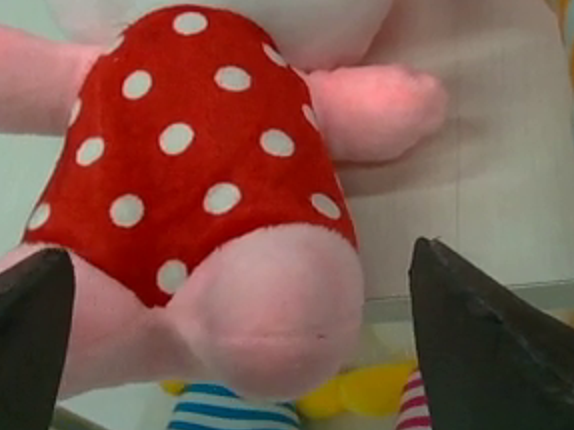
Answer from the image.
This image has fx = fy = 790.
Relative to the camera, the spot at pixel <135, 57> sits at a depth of 0.193 m.
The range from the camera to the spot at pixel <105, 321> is 0.169 m.
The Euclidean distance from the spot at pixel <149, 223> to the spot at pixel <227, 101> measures 0.033 m.
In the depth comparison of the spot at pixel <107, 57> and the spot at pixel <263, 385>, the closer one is the spot at pixel <263, 385>.
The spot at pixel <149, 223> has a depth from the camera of 0.176 m.
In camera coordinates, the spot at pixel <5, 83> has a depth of 0.204 m.
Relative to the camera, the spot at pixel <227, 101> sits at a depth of 0.182 m.
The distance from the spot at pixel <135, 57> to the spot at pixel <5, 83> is 0.038 m.
